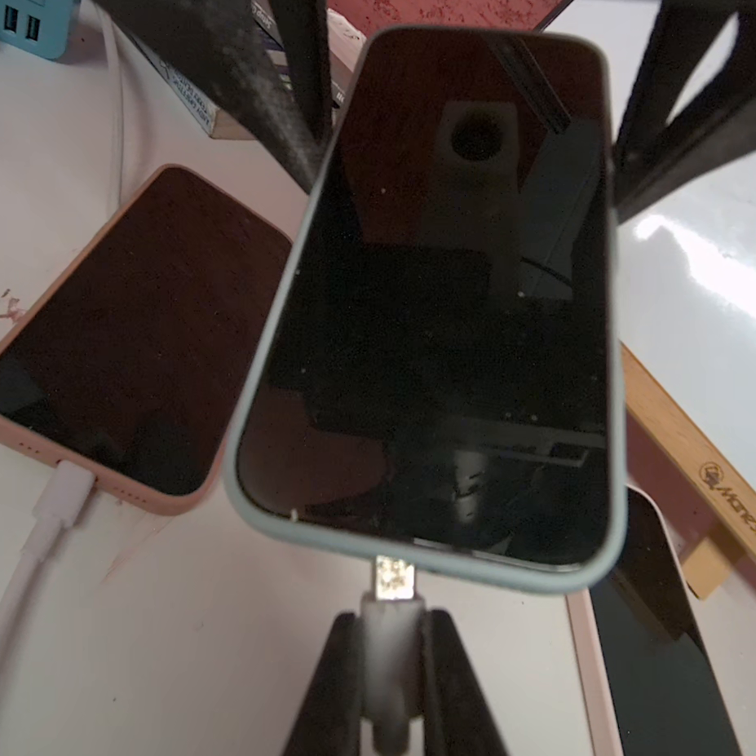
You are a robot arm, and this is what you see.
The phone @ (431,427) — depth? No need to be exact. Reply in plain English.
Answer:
The z-distance from the camera to the phone @ (431,427) is 4 in.
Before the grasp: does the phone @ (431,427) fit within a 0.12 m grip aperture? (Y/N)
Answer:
Y
